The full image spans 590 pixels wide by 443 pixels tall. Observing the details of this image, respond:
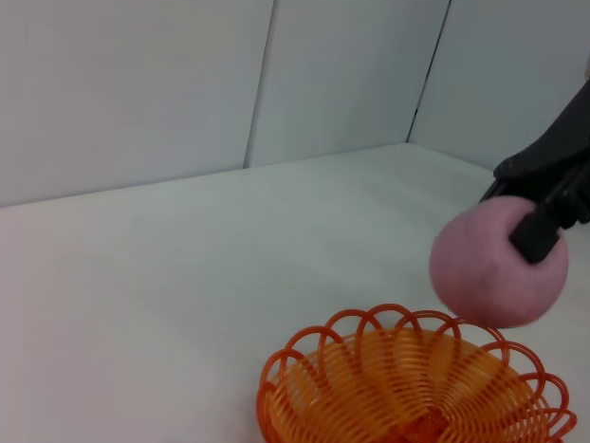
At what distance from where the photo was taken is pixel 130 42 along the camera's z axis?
472 millimetres

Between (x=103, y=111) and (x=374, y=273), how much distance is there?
261mm

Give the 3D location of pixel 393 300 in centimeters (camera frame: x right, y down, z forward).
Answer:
(7.5, 6.0, 44.0)

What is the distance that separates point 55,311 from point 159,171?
23.7 cm

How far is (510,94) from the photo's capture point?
82.6cm

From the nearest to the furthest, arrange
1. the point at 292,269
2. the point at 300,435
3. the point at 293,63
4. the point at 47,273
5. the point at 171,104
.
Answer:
the point at 300,435 → the point at 47,273 → the point at 292,269 → the point at 171,104 → the point at 293,63

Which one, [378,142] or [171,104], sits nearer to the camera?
[171,104]

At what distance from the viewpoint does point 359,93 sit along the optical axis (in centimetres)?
75.5

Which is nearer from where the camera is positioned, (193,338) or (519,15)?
(193,338)

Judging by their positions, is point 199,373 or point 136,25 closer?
point 199,373

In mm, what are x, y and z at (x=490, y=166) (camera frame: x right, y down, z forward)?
(290, -82, 863)

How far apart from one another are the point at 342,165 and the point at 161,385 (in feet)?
1.585

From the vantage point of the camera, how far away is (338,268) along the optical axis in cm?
46.8

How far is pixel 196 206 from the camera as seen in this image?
0.526 metres

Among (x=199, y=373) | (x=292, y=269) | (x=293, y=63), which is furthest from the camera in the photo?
(x=293, y=63)

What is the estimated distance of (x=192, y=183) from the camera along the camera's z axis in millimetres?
576

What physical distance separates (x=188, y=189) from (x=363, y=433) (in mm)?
329

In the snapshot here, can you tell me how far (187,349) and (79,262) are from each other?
4.57 inches

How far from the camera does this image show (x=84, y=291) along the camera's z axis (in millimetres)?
367

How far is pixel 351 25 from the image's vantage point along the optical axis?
68.1 centimetres

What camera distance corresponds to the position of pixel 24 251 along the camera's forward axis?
15.56 inches

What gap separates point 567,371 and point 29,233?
389mm

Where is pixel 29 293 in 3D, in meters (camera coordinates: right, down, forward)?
(-0.161, 0.044, 0.353)
